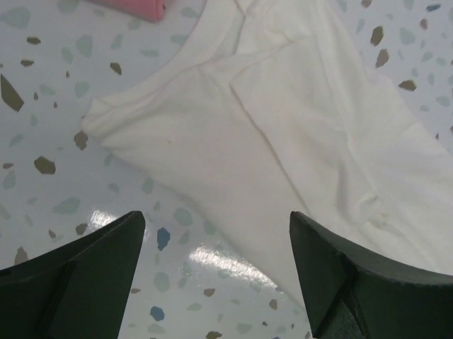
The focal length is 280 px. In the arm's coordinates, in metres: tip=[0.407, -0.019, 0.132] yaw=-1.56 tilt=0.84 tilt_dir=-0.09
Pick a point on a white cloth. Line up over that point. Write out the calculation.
White cloth: at (267, 131)
Going straight down, the gripper lands at: (207, 196)
Offset right in the image ≈ 0.058 m
Offset up in the image ≈ 0.063 m
Image right, in the arm's axes = (cos(yaw), sin(yaw)) = (cos(-1.56), sin(-1.56)) = (0.011, -1.000)
Image up, in the arm's axes = (-sin(yaw), cos(yaw)) = (1.000, 0.011)
Move = offset right × image right + offset up × image up = 0.058 × (0.011, -1.000) + 0.063 × (1.000, 0.011) = (0.064, -0.057) m
Goal = tip + move = (0.407, -0.019) + (0.064, -0.057) = (0.471, -0.076) m
Length of the move = √(0.064² + (-0.057)²) = 0.086 m
Lined up to begin with (within 0.02 m)? 0.086 ≥ 0.02, so no
